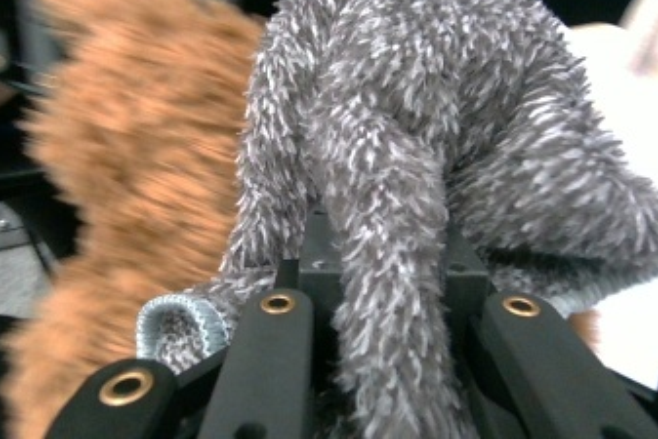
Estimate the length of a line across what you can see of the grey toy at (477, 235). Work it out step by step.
True span ≈ 9.4 cm
Edges: (244, 133), (612, 294)
Span in pixels = √((612 - 244)² + (294 - 133)²) = 402 px
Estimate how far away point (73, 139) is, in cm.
15.2
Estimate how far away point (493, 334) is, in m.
0.07
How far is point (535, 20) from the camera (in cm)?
9.4
